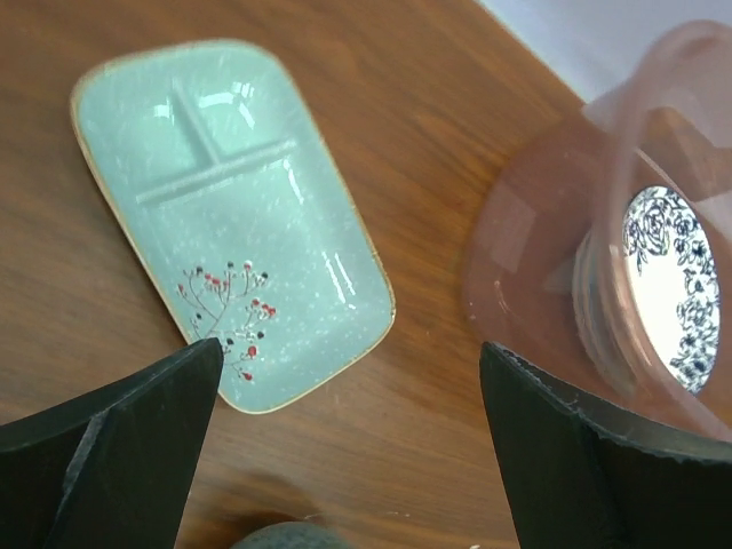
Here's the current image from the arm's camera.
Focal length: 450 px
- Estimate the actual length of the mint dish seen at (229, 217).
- Around 8.7 inches, longest side.
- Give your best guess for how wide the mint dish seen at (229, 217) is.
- About 5.3 inches, judging by the image.
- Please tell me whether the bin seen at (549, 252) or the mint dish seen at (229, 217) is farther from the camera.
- The bin is further.
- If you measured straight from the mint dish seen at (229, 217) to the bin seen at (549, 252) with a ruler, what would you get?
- The distance is about 12.2 inches.
